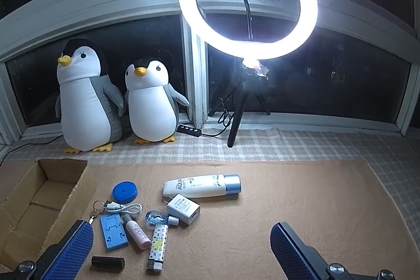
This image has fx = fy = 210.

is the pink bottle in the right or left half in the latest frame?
left
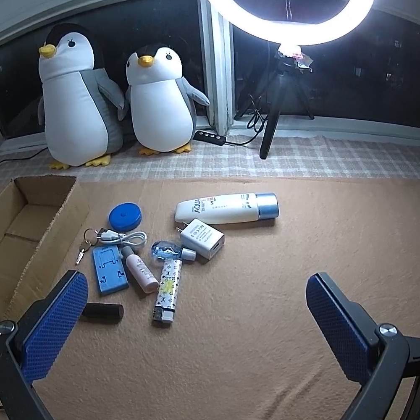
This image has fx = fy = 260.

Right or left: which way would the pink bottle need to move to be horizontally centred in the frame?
right
